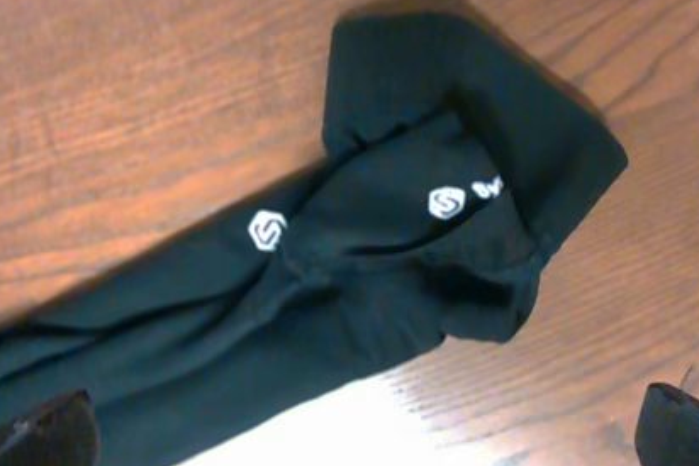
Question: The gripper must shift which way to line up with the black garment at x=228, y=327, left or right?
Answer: Easy: left.

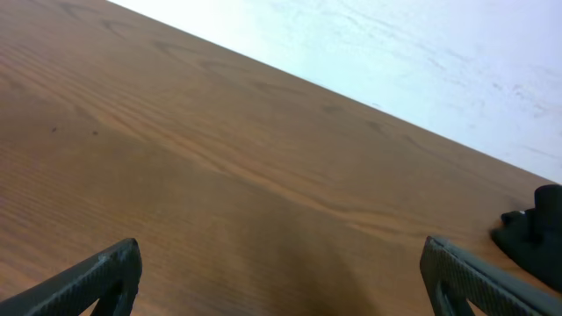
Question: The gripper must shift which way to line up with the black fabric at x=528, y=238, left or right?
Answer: Easy: right.

